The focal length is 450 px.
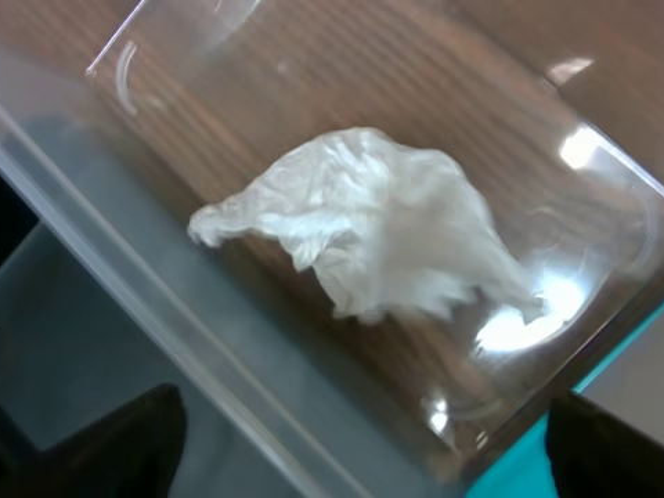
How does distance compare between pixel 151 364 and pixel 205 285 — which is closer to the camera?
pixel 205 285

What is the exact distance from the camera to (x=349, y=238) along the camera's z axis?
7.99 inches

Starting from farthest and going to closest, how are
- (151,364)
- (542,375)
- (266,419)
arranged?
(151,364) → (542,375) → (266,419)

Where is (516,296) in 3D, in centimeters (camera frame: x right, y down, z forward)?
(8.9, 2.3, 21.0)

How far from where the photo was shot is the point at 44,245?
260 mm

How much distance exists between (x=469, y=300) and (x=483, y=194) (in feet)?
0.174

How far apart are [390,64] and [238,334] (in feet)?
0.504

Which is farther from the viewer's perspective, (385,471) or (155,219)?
(155,219)

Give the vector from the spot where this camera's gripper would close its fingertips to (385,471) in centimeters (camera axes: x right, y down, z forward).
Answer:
(1.4, 5.1, 7.6)

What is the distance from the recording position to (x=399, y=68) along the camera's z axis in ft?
0.746

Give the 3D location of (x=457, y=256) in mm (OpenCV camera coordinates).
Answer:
(58, 4, 203)

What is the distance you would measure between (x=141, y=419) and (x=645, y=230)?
0.220 meters

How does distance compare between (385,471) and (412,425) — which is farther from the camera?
(412,425)

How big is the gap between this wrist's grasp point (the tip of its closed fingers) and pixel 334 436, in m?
0.071

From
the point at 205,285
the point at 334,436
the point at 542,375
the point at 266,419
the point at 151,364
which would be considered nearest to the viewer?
the point at 266,419

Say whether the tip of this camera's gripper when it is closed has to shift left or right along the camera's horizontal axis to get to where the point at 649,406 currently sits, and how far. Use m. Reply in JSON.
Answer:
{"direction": "right", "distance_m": 0.099}

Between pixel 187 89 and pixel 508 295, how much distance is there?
20.0 centimetres

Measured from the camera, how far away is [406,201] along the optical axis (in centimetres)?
20.2

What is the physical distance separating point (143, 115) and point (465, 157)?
0.574 feet

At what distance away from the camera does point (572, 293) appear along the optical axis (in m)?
0.205

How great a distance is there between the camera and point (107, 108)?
10.03 inches

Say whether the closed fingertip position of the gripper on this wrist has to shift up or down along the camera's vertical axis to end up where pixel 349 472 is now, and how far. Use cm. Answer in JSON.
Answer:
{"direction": "down", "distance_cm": 3.7}

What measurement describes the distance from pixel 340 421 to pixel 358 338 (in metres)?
0.054

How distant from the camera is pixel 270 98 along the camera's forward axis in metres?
0.240

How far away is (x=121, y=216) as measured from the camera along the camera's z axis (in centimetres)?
17.5

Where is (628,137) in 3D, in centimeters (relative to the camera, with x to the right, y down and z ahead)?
(14.2, -5.3, 20.2)

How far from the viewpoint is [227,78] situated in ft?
0.806
